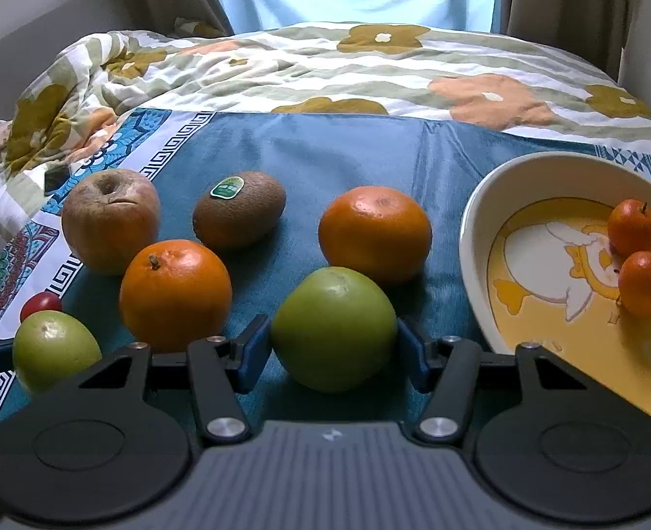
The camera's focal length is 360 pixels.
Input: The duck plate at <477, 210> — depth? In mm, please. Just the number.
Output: 183
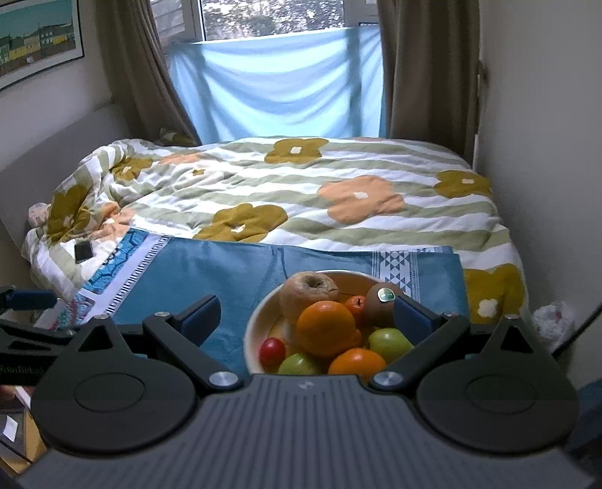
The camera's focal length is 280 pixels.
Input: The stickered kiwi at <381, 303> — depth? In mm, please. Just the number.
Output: 301
